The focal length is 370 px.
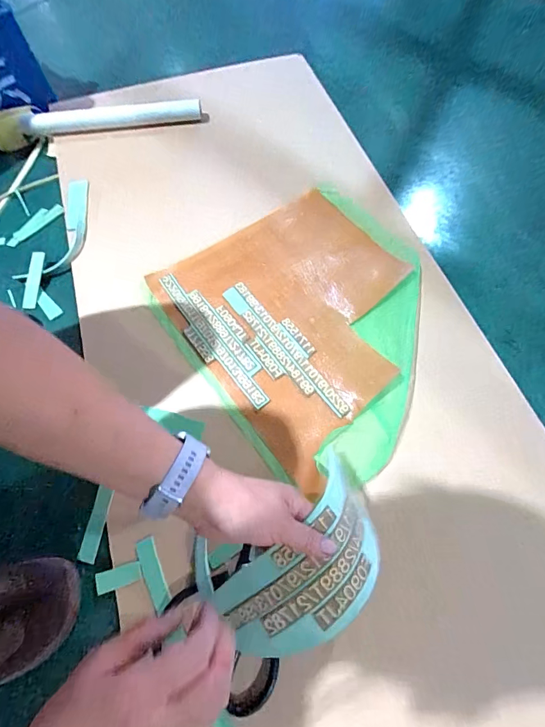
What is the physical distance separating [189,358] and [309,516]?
0.936ft

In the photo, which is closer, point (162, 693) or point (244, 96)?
point (162, 693)

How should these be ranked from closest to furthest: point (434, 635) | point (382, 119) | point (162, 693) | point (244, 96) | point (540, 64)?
1. point (162, 693)
2. point (434, 635)
3. point (540, 64)
4. point (382, 119)
5. point (244, 96)

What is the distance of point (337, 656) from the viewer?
1.226ft

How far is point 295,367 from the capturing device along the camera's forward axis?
502 millimetres

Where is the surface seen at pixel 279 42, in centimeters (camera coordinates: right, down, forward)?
(1.4, -62.3, 71.8)

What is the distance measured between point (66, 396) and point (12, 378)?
0.03 meters

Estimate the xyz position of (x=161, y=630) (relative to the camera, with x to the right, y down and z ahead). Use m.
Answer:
(-0.076, 0.183, 0.252)

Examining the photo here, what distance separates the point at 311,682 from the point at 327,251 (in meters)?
0.53

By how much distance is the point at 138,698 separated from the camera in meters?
0.22

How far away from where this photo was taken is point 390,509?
0.44m

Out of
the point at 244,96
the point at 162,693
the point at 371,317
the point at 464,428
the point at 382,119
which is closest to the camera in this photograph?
the point at 162,693

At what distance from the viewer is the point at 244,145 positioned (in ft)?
2.39

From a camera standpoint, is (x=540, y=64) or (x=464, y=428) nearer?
(x=464, y=428)

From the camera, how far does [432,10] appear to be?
513mm

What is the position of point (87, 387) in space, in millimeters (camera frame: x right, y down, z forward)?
(-130, 17, 259)

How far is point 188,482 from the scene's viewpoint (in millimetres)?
277

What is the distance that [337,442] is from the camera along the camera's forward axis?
457 millimetres

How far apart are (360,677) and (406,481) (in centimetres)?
20.2

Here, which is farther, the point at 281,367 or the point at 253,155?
the point at 253,155

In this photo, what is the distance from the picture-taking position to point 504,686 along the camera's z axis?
363 millimetres

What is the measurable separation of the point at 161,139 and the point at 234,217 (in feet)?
0.68

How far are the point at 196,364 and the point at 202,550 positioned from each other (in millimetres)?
236
